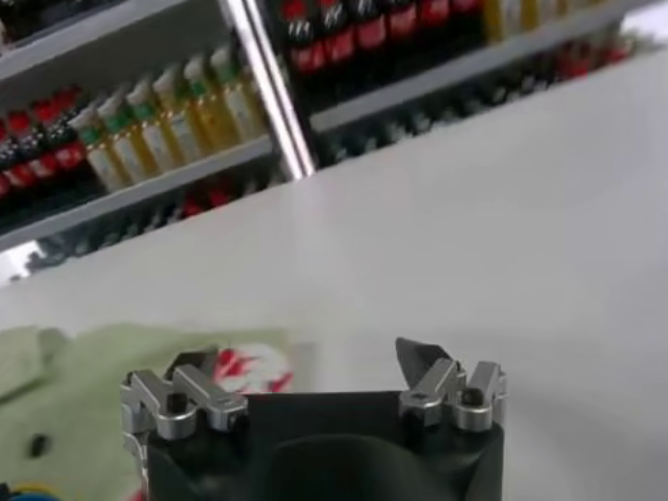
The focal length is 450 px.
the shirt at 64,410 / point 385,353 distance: 0.252m
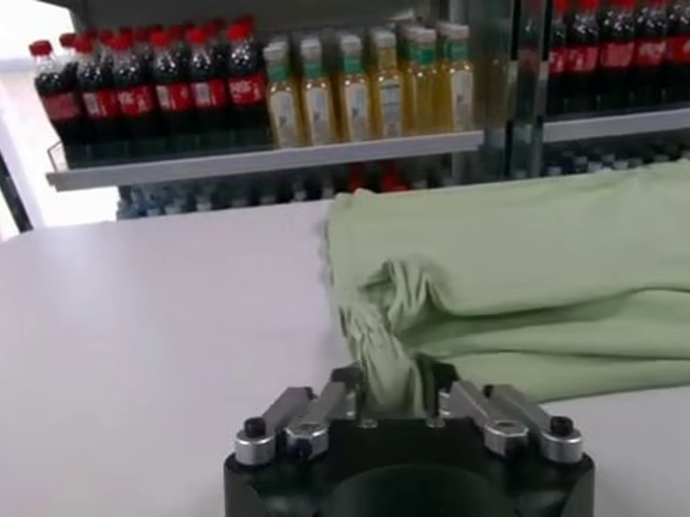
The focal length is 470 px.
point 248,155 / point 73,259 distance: 0.579m
